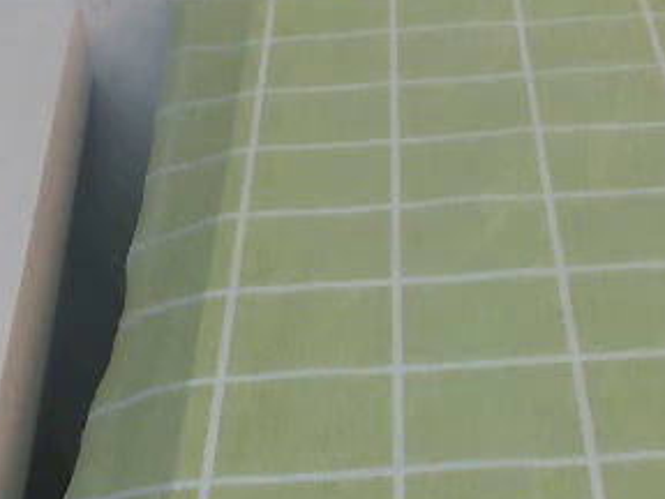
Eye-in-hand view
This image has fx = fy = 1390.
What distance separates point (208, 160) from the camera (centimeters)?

It's 49.7 centimeters away.

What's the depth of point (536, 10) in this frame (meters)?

Point (536, 10) sits about 0.568 meters away.

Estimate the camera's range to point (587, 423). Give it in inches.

About 14.5 inches.

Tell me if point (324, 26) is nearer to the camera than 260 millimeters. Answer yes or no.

No.

